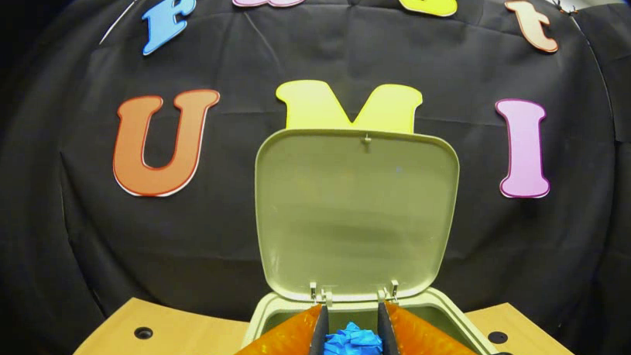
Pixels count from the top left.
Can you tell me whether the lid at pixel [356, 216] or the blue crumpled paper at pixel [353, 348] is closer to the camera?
blue crumpled paper
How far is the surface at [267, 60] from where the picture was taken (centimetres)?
51.7
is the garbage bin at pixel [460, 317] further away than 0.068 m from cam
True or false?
true
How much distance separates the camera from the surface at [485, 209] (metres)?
0.500
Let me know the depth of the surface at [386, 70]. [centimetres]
52.4
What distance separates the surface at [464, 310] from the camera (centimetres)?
48.5
